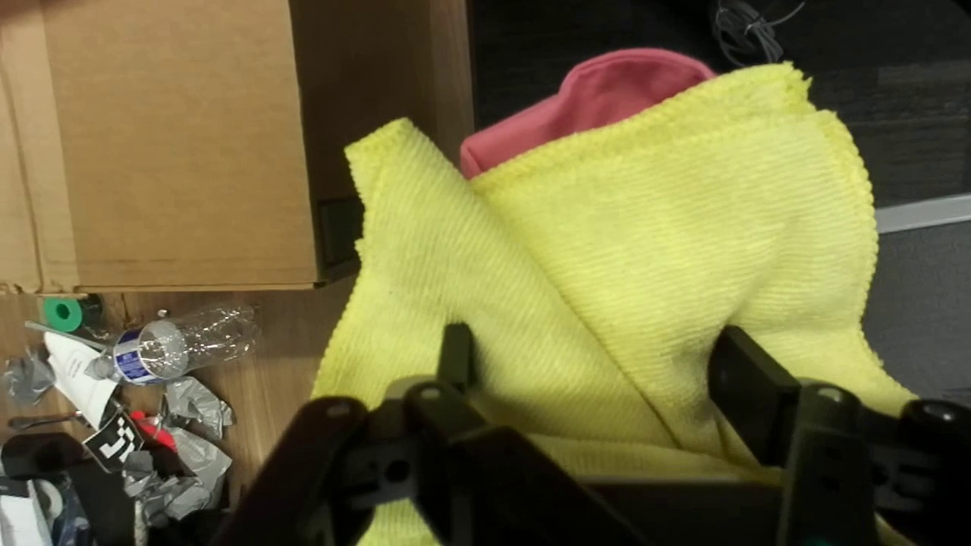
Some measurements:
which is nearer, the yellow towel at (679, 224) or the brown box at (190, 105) yellow towel
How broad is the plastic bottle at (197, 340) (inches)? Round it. 3
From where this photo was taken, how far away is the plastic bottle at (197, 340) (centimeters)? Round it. 62
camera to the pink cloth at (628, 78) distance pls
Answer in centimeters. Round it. 18
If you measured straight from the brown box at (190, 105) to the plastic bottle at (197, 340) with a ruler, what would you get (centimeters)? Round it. 40
